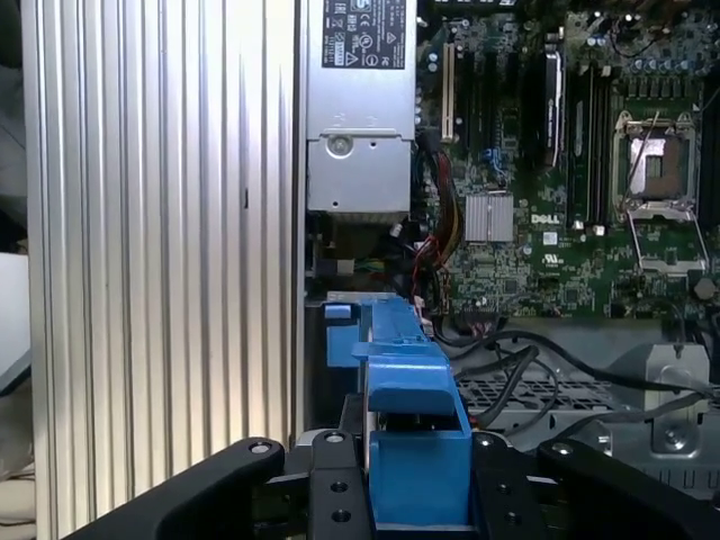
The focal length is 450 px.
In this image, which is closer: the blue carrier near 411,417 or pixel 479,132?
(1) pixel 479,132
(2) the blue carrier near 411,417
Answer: 2
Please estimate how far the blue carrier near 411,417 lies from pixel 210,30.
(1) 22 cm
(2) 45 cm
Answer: 2
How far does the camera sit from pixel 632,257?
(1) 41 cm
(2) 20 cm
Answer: 1
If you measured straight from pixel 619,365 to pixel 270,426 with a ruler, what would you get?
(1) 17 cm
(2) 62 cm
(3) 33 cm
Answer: 3
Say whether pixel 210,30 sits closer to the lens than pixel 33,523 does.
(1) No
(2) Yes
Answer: 2
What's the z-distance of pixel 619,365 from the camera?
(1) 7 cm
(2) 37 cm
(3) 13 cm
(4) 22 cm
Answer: 2
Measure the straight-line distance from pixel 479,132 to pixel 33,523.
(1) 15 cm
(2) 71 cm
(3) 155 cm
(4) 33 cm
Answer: 2
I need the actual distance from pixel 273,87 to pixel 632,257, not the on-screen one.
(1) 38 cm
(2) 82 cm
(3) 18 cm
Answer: 1
